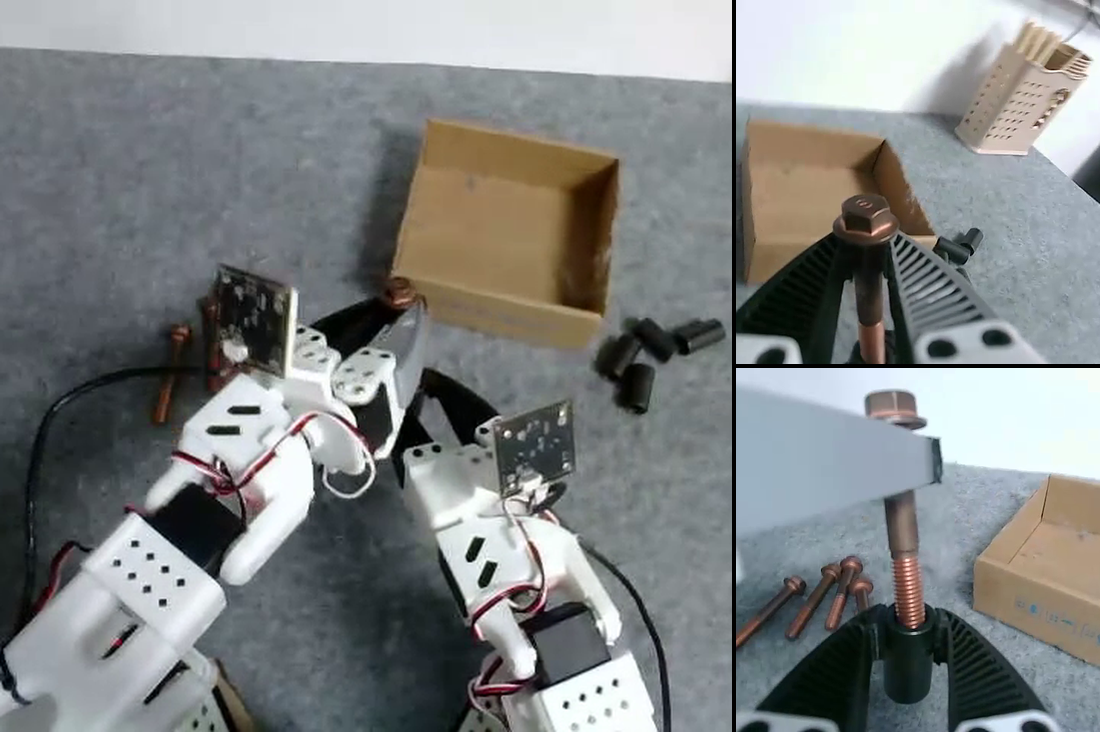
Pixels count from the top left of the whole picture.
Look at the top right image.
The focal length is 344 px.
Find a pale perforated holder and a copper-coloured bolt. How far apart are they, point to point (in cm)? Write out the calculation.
Pale perforated holder: at (1023, 100), depth ≈ 52.3 cm
Copper-coloured bolt: at (866, 252), depth ≈ 11.1 cm
Difference across the image ≈ 26.9 cm
Depth difference = 52.3 − 11.1 = 41.2 cm
Straight-line distance = √(difference across the image² + depth difference²) = √(26.9² + 41.2²) = 49.2 cm
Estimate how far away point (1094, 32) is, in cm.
65.7
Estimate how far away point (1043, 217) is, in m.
0.489
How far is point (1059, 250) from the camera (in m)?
0.443
